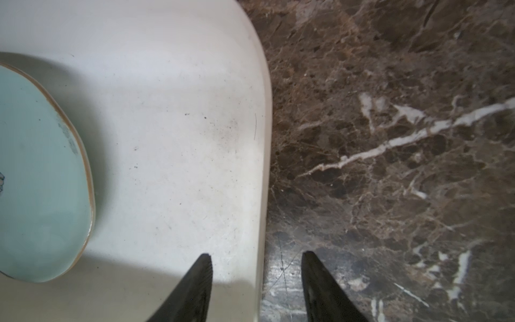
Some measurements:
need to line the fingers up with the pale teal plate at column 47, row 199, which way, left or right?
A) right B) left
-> B
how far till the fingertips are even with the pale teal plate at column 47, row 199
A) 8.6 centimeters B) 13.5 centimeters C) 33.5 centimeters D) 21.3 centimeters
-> A
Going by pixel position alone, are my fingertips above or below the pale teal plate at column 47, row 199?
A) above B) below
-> B
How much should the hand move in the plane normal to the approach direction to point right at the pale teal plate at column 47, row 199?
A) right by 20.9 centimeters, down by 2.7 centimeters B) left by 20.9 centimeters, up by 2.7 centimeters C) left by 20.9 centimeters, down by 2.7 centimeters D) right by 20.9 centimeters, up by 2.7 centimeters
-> C
